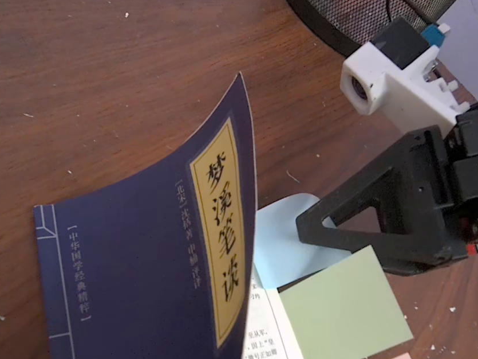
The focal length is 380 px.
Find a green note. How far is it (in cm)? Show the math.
Location: (342, 309)
Edge pixels: (294, 332), (391, 291)
Span in the image = sqrt((391 - 294)^2 + (332 - 291)^2) = 105 px
Physical span: about 5.8 cm
Depth = focal length * physical span / span in the image = 380 * 5.8 / 105 = 21.0 cm
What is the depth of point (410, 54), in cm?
23.1
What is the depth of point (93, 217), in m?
0.199
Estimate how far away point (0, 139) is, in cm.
20.8
